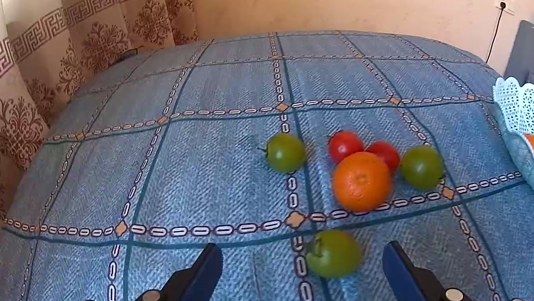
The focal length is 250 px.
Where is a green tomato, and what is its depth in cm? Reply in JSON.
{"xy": [332, 253], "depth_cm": 12.3}
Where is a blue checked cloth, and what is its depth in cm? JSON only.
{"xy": [208, 170], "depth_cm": 18.4}
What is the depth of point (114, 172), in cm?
17.7
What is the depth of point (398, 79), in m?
0.287
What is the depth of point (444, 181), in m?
0.184
